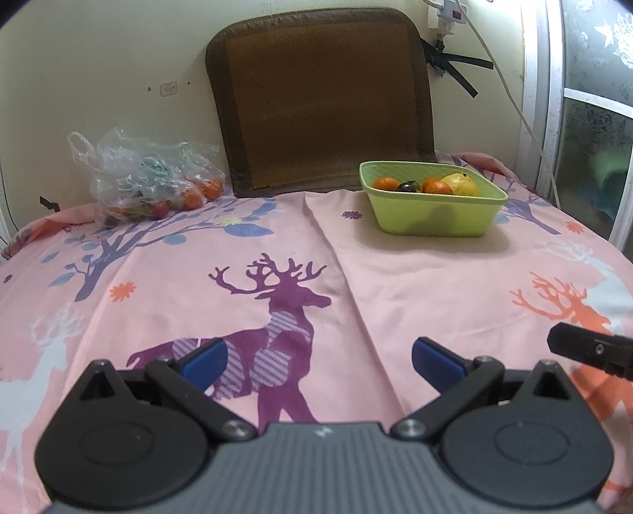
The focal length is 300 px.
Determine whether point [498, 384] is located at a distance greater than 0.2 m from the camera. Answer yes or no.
no

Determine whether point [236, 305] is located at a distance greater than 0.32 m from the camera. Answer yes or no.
no

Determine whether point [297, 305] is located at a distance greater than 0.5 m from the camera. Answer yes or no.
no

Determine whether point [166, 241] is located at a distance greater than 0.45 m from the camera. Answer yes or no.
no

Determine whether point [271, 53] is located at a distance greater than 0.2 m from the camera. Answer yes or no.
yes

